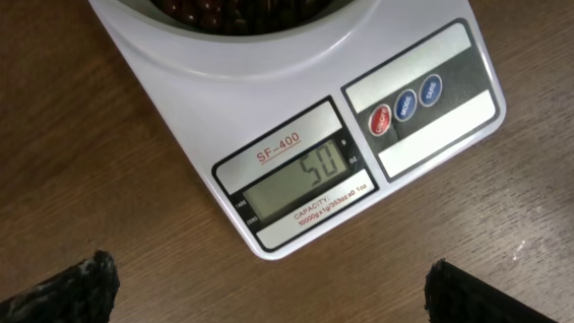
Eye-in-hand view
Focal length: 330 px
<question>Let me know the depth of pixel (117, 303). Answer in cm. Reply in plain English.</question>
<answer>From the lens, pixel (117, 303) is about 18.7 centimetres away.</answer>
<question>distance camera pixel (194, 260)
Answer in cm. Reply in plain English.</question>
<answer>The distance from the camera to pixel (194, 260) is 18.7 centimetres.</answer>
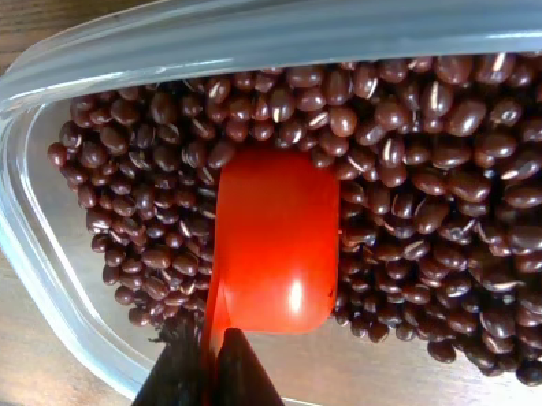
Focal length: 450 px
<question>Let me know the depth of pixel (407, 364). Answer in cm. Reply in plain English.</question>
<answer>From the lens, pixel (407, 364) is about 21.1 centimetres away.</answer>
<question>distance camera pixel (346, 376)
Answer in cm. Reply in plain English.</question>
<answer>The distance from the camera to pixel (346, 376) is 22.9 centimetres.</answer>
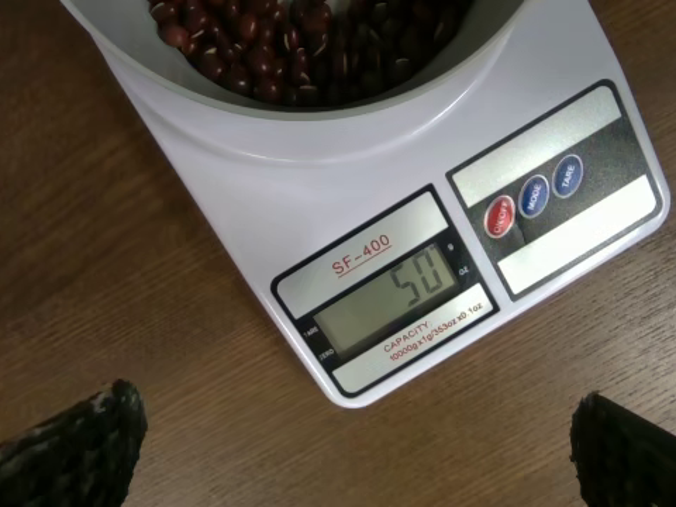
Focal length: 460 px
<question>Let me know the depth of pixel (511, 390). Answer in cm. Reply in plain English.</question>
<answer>From the lens, pixel (511, 390) is about 19.0 centimetres away.</answer>
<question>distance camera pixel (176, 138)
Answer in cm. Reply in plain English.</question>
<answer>The distance from the camera to pixel (176, 138) is 15.7 centimetres.</answer>
